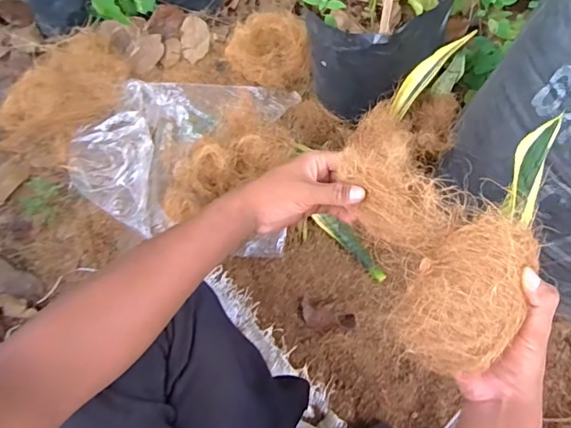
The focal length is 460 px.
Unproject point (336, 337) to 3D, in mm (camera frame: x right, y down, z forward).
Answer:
(73, 178, 659)

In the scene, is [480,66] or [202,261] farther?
[480,66]

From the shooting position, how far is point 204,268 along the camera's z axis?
17.45 inches

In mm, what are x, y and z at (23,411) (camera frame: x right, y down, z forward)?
(-186, 140, 336)

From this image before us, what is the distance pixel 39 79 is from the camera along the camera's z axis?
0.761 m

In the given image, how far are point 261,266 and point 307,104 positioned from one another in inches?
11.77

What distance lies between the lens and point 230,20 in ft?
3.107

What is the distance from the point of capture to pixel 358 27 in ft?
2.245

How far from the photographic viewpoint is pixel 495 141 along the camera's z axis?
0.550 m

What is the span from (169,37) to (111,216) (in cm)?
37.7

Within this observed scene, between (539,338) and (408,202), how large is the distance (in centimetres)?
15.1

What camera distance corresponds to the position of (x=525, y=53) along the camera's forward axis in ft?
1.688

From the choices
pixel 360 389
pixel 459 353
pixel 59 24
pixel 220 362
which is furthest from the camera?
pixel 59 24

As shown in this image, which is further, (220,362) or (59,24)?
(59,24)

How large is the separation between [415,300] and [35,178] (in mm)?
667

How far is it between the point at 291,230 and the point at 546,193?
35.6cm

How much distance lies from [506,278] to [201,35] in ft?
2.491

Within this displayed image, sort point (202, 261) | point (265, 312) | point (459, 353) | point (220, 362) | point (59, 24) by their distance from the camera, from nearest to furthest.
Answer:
point (459, 353) < point (202, 261) < point (220, 362) < point (265, 312) < point (59, 24)

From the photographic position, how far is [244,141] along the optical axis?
654 mm

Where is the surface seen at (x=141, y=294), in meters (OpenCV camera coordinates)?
(-0.123, 0.069, 0.399)

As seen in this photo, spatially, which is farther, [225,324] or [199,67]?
[199,67]

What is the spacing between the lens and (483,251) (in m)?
0.348

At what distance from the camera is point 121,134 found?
2.647ft
